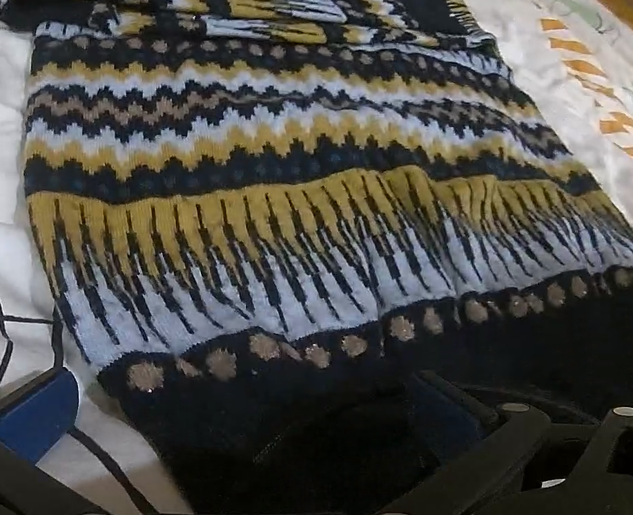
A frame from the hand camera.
Find the depth of the spot at pixel column 84, row 3. In centimeters, please.
=> About 26.9 cm
Find the depth of the spot at pixel column 498, row 449. In centimeters, please.
=> About 8.2 cm
Find the depth of the spot at pixel column 462, row 190. In centimeters, please.
=> About 28.5 cm
Find the depth of the spot at pixel column 476, row 50. In centimeters, please.
=> About 42.2 cm
Find the depth of the spot at pixel column 426, row 276. In centimeters, please.
=> About 23.4 cm
Find the depth of the spot at pixel column 286, row 507. In centimeters, please.
=> About 13.6 cm
depth from camera for the spot at pixel column 176, row 105
In centimeters, please.
=> About 25.5 cm
